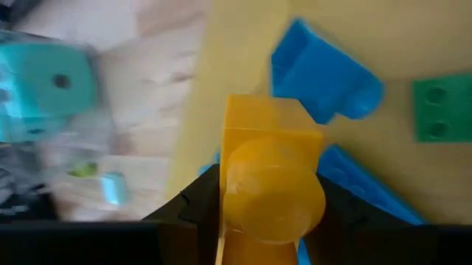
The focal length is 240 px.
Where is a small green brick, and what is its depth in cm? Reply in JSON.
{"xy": [443, 93], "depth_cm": 11.0}
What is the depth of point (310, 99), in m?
0.126
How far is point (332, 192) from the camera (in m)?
0.076
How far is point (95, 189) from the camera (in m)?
0.398
